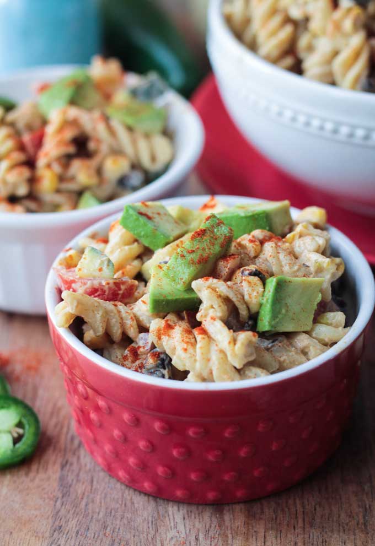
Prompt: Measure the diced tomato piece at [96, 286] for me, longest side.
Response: Roughly 25 millimeters

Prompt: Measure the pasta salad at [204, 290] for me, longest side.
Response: Roughly 84 millimeters

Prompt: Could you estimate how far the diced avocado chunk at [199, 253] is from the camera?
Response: Roughly 345 millimeters

